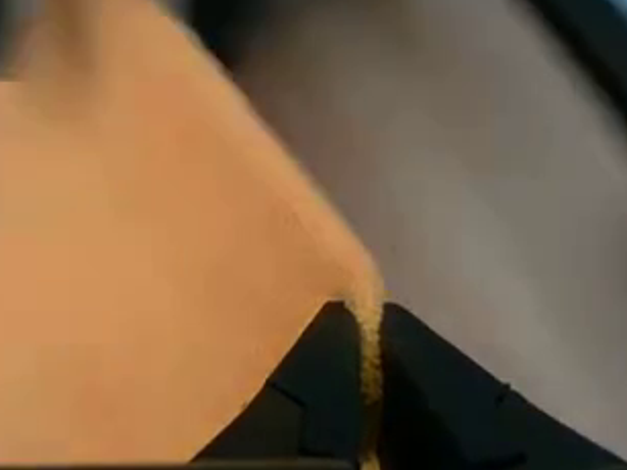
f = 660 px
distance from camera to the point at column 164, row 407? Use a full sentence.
The point at column 164, row 407 is at a depth of 5.9 inches.

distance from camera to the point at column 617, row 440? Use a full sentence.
The point at column 617, row 440 is at a depth of 5.6 inches.

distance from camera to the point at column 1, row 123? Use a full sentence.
The point at column 1, row 123 is at a depth of 7.6 inches.

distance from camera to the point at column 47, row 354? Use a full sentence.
The point at column 47, row 354 is at a depth of 6.2 inches.

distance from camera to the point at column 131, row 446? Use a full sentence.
The point at column 131, row 446 is at a depth of 5.8 inches.

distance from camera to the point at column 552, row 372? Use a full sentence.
The point at column 552, row 372 is at a depth of 6.0 inches.

